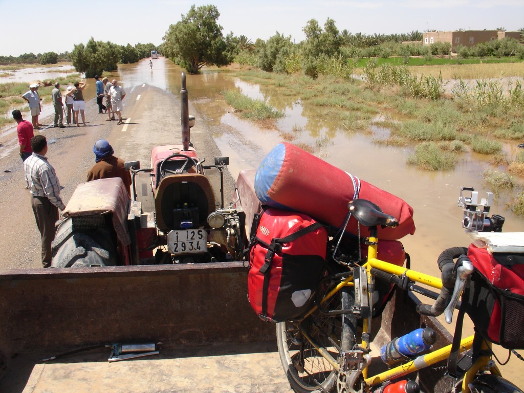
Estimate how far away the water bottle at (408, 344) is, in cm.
262.7
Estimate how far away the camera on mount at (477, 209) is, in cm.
237.1
